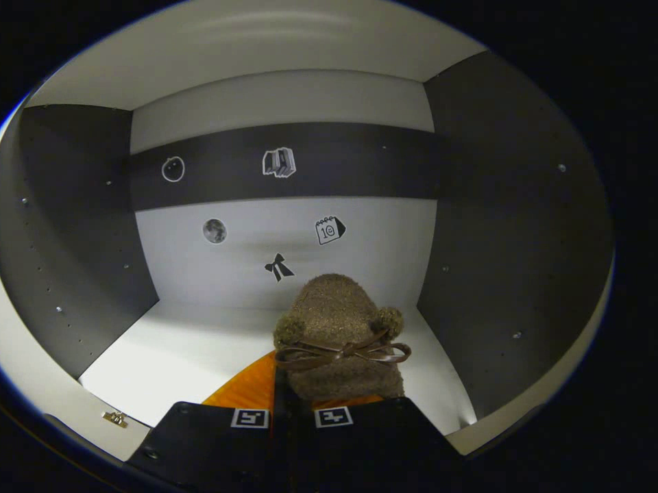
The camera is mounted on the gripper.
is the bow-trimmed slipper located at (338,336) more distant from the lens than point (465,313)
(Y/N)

N

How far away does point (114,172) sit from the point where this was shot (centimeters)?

20.1

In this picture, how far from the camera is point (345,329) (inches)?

4.8

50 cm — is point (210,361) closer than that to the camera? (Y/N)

Y

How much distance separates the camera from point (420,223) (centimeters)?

32.0

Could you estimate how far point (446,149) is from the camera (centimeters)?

25.1

